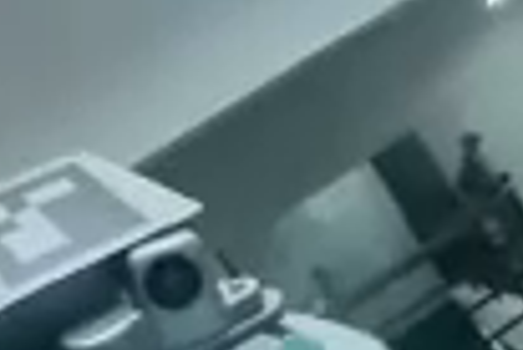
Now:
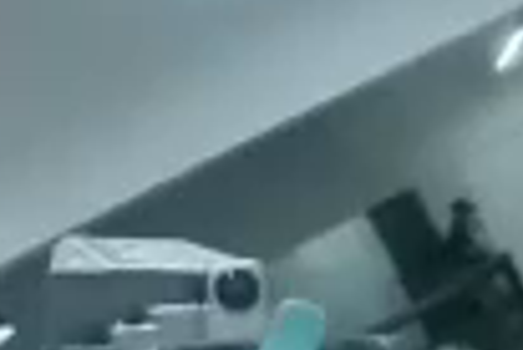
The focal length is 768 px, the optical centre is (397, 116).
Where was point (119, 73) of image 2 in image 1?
[107, 42]
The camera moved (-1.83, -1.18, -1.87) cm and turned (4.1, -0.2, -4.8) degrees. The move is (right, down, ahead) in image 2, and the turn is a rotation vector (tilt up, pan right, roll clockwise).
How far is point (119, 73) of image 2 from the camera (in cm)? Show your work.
In image 1: (107, 42)
Lens distortion: too large to triangulate
Depth by eye ≈ 504.6 cm
